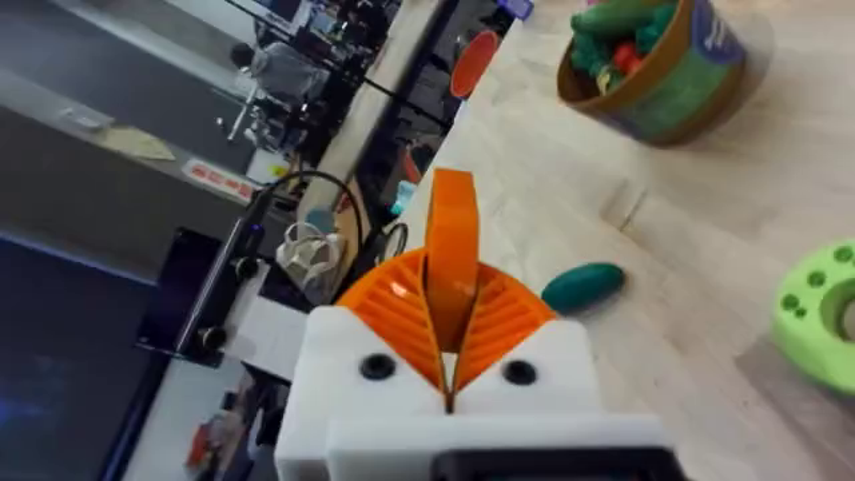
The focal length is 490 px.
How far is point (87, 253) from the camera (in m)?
3.029
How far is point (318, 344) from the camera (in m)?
0.145
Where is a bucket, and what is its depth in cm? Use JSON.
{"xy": [655, 60], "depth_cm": 37.1}
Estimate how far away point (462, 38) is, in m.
2.855
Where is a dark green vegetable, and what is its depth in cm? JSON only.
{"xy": [584, 283], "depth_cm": 43.4}
